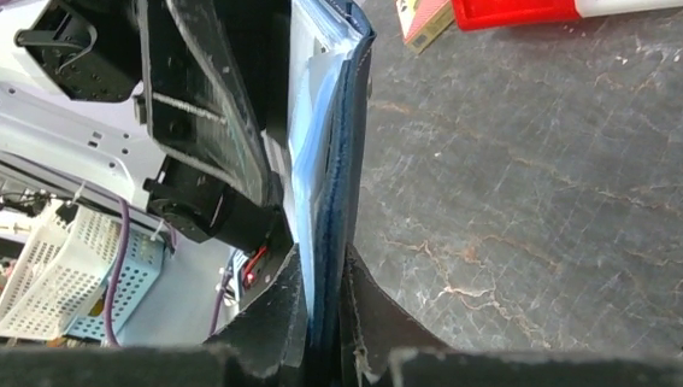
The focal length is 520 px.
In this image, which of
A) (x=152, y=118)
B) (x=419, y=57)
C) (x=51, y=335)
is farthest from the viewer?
(x=51, y=335)

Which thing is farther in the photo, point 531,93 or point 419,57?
point 419,57

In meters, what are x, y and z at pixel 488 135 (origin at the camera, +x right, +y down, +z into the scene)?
(0.109, -0.043, 0.388)

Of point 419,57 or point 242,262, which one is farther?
point 242,262

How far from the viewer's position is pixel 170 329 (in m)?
0.74

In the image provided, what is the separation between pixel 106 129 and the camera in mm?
503

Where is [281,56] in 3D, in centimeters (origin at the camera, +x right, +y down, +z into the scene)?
(-2.7, -6.1, 23.1)

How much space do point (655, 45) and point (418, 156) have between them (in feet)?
0.63

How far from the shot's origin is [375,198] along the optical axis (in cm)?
47.2

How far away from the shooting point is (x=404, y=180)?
447mm

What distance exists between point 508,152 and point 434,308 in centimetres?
11.9

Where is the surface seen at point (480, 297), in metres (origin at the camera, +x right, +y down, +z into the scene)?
(0.086, 0.065, 0.326)

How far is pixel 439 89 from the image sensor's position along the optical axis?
0.47 meters

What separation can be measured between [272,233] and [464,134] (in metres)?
0.26

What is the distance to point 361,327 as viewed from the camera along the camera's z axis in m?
0.09

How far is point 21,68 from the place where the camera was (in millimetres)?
352

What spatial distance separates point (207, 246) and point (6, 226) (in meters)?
0.85

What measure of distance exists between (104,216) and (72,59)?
0.65 meters

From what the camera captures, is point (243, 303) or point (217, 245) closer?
point (243, 303)

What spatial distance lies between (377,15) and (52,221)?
2.803 feet

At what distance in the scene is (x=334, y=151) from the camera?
9.6 cm

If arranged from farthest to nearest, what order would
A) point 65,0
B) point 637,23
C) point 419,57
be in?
point 419,57 > point 637,23 > point 65,0

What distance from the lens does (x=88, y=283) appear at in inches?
33.34
